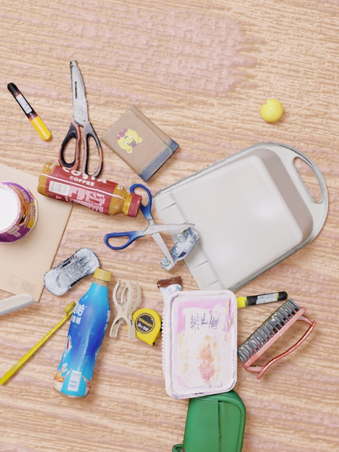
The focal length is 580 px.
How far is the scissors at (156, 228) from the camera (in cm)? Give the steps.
Edge pixels: (105, 234), (171, 268)
Actual size across the view ≈ 12.8 cm
Size in the image = √((171 - 105)² + (268 - 234)²) = 74 px
Distance from the camera = focal length · actual size / size in the image = 580 · 12.8 / 74 = 100.3 cm
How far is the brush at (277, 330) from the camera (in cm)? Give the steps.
Edge pixels: (244, 368), (305, 307)
Actual size across the view ≈ 14.9 cm
Size in the image = √((305 - 244)² + (368 - 307)²) = 86 px
Distance from the camera = focal length · actual size / size in the image = 580 · 14.9 / 86 = 100.5 cm
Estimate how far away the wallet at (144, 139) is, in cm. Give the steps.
Edge pixels: (116, 120), (162, 165)
Actual size across the view ≈ 11.4 cm
Size in the image = √((162 - 116)² + (165 - 120)²) = 64 px
Distance from the camera = focal length · actual size / size in the image = 580 · 11.4 / 64 = 103.3 cm
